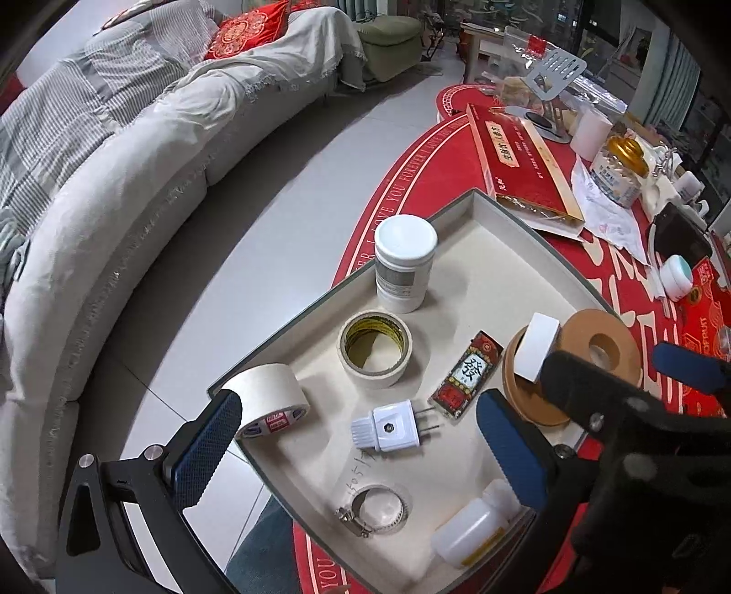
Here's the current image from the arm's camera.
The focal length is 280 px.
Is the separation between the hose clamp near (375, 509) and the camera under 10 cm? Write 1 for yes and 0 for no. 0
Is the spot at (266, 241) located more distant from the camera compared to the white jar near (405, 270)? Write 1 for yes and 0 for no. 1
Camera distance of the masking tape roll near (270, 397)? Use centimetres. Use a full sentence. From the lens, the masking tape roll near (270, 397) is about 14.2 cm away.
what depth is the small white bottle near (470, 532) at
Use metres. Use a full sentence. The small white bottle near (470, 532) lies at roughly 0.117 m from the camera.
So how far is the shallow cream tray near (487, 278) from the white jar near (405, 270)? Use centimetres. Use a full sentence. The white jar near (405, 270) lies at a distance from the shallow cream tray near (487, 278) of about 10.5 cm.
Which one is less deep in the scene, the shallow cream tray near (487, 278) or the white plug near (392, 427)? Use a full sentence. The nearer to the camera, of the shallow cream tray near (487, 278) and the white plug near (392, 427), is the white plug.
